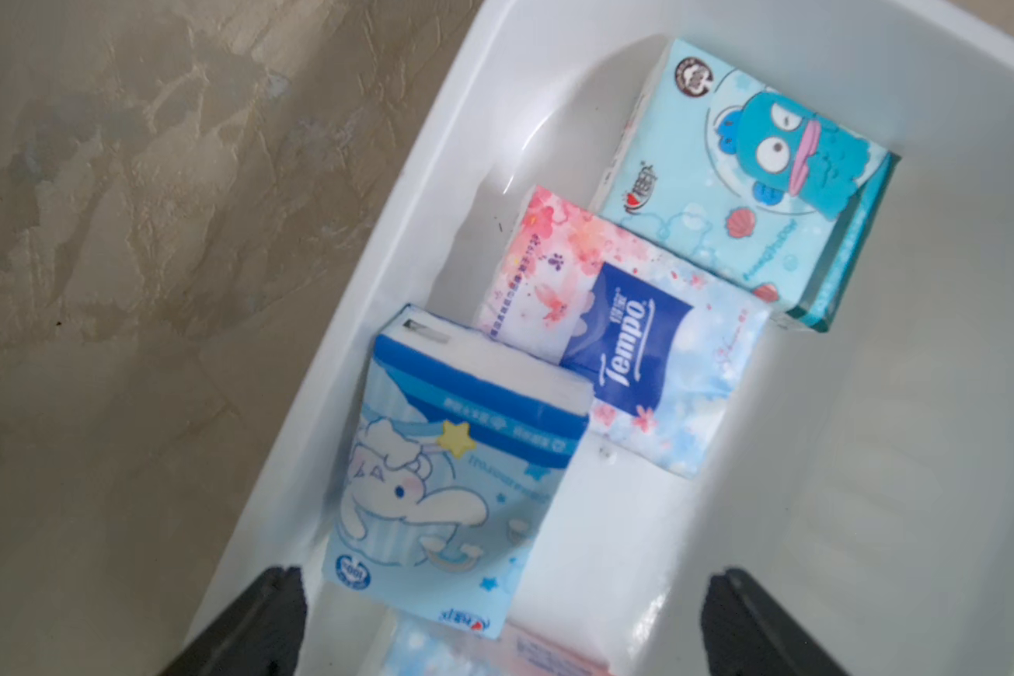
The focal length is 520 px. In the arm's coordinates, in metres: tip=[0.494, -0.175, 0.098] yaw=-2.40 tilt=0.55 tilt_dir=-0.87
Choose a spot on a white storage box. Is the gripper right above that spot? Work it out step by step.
White storage box: at (914, 465)
Going straight down, the gripper lands at: (506, 527)
Gap right in the image ~ 0.116 m
Gap up in the image ~ 0.009 m
Image right, in the arm's axes = (cos(yaw), sin(yaw)) = (cos(-2.40), sin(-2.40)) = (-0.737, -0.675)
Image up, in the arm's axes = (-sin(yaw), cos(yaw)) = (0.675, -0.737)
Move = gap right * image right + gap up * image up = 0.116 * (-0.737, -0.675) + 0.009 * (0.675, -0.737) = (-0.079, -0.085) m
Goal = tip + move = (0.494, -0.175) + (-0.079, -0.085) = (0.415, -0.260) m
Length of the move = sqrt((-0.079)**2 + (-0.085)**2) = 0.116 m
Lined up (within 0.02 m)? 0.116 >= 0.02, so no
